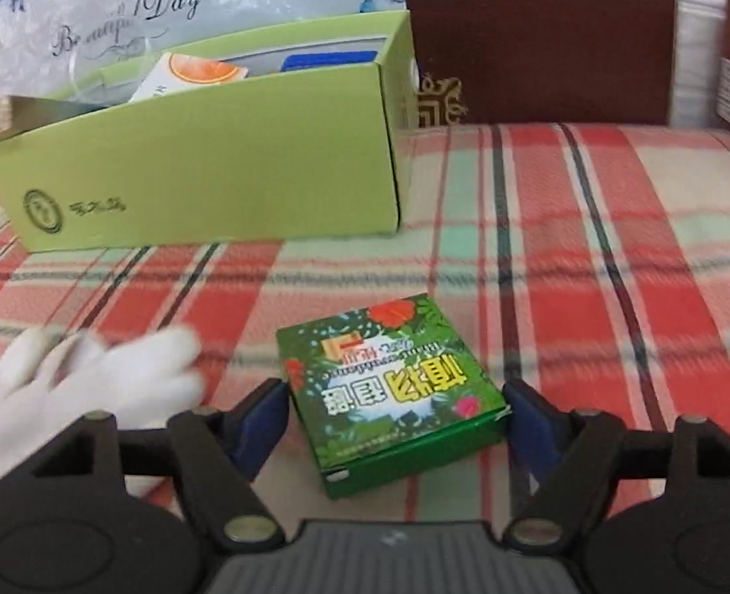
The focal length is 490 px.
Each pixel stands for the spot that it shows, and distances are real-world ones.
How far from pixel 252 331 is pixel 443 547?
16.5 centimetres

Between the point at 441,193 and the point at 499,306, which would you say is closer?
the point at 499,306

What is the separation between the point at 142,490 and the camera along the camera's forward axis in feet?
0.441

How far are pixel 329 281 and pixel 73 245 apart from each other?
0.189 meters

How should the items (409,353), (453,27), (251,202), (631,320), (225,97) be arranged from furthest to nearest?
1. (453,27)
2. (251,202)
3. (225,97)
4. (631,320)
5. (409,353)

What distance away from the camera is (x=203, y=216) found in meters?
0.251

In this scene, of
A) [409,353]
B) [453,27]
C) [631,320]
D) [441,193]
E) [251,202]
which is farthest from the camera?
[453,27]

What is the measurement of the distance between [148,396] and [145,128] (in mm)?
135

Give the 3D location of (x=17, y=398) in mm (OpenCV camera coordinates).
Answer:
(-143, 43, 160)

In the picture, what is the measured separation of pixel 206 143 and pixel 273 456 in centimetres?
14.9

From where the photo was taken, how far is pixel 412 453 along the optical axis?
4.70 inches

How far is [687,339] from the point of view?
165mm

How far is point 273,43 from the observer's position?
326 millimetres

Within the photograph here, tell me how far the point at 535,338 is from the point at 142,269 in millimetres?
209

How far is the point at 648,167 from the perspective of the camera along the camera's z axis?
0.839ft

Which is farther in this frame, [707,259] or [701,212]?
[701,212]

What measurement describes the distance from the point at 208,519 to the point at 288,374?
0.078 metres

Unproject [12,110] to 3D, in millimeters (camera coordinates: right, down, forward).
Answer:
(-210, -105, 217)

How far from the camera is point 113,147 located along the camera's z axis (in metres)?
0.228

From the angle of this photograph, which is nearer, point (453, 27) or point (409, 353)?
point (409, 353)

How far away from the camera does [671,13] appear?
266 millimetres

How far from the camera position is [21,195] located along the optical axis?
0.261m

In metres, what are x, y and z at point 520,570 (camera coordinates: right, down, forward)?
(0.018, 0.034, 0.051)
